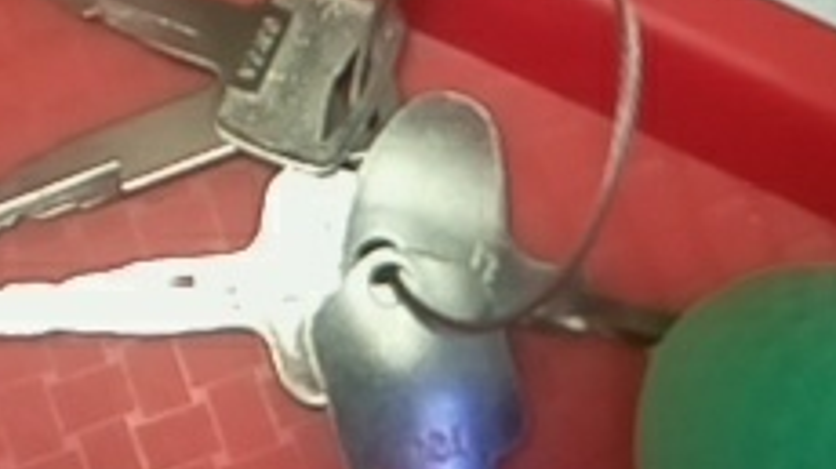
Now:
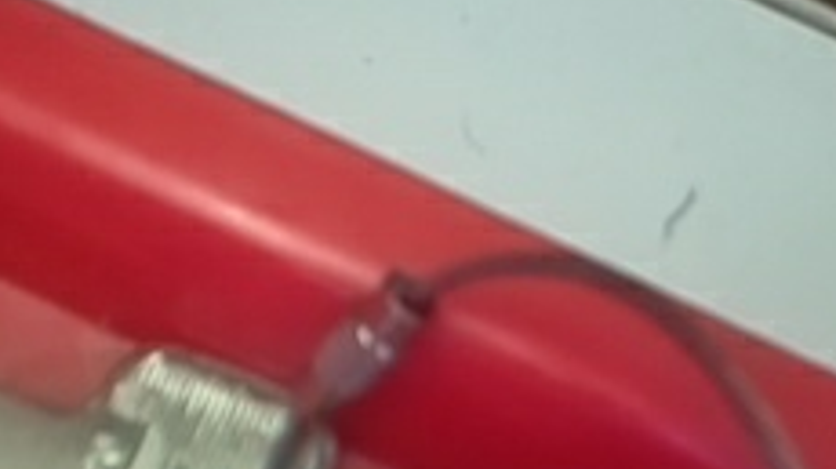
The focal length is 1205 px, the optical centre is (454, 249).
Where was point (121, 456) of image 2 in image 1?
[279, 28]
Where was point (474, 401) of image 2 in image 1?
out of view
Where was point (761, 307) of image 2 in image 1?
out of view
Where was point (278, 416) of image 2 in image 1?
[370, 4]
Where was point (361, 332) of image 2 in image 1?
out of view
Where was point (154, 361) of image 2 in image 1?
out of view
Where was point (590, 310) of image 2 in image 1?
out of view
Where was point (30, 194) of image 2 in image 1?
out of view
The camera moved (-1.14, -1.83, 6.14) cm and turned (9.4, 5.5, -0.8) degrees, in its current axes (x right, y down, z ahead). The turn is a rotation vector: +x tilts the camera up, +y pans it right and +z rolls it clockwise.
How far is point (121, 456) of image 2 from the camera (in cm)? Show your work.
Same point in image 1: (279, 28)
Lens distortion: small
Corrected for the turn = (279, 28) rotated by (-9.4, -5.5, 0.8) degrees = (164, 223)
Disparity in y = 223 − 456 = -233 px
Pixels from centre = 223 − 249 = -26 px
Depth = (focal length × move down − pixels from centre × move ahead) / disparity = (1205 × (-1.83) − (-26) × 6.14) / (-233) = (-2205.15 − (-159.64)) / (-233) = -2045.51 / (-233) = 8.8 cm
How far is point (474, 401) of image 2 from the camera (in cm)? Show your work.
Same point in image 1: out of view, so can't triangulate
Estimated depth ≈ 8.6 cm
